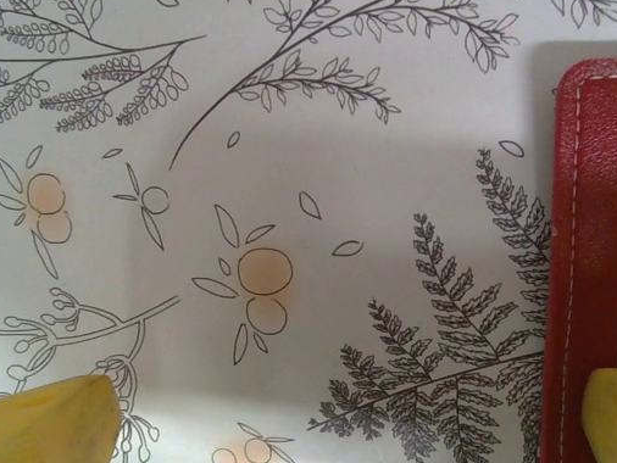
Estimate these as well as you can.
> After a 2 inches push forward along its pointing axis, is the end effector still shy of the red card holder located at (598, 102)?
no
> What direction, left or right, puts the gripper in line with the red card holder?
right
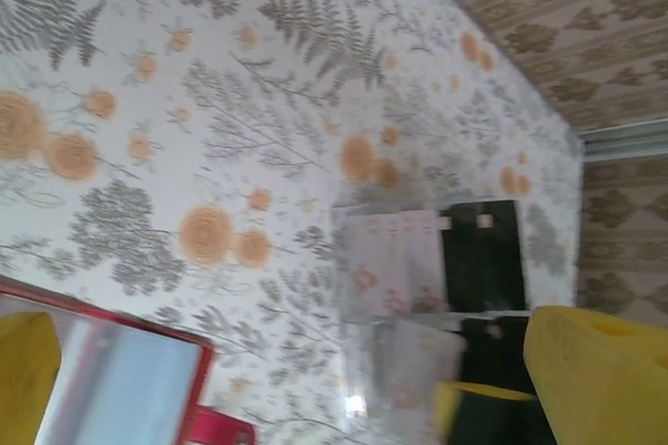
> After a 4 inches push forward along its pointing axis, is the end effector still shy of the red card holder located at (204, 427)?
yes
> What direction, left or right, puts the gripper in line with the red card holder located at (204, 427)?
left
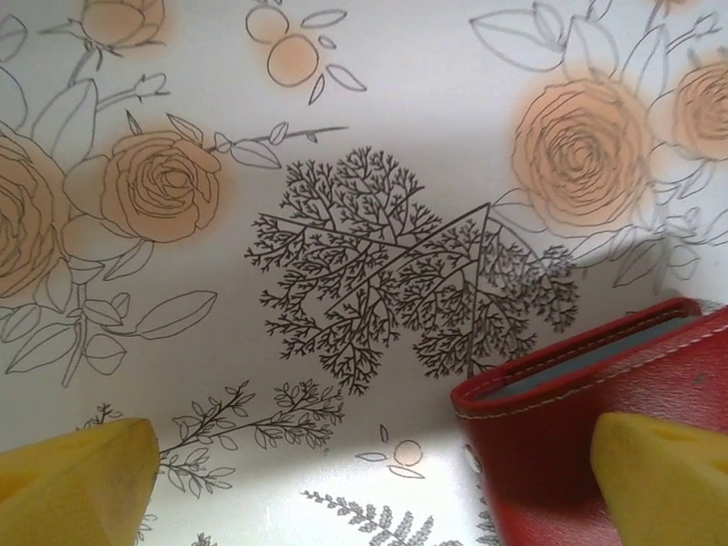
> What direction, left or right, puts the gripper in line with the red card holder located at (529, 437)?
right
